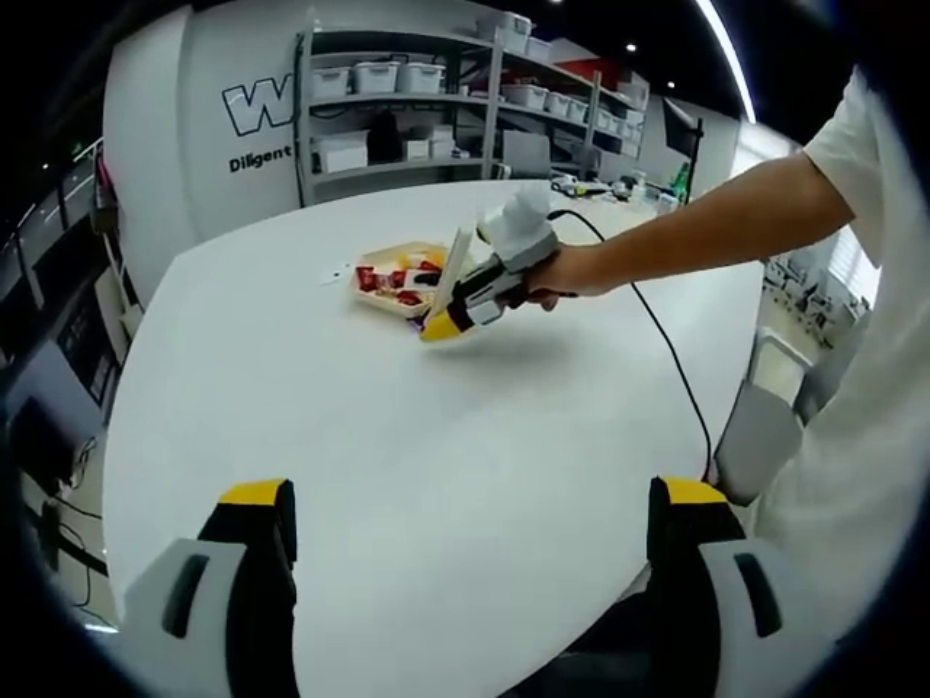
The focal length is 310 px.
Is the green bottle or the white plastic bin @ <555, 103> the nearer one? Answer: green bottle
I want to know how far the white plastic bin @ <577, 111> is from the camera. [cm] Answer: 246.9
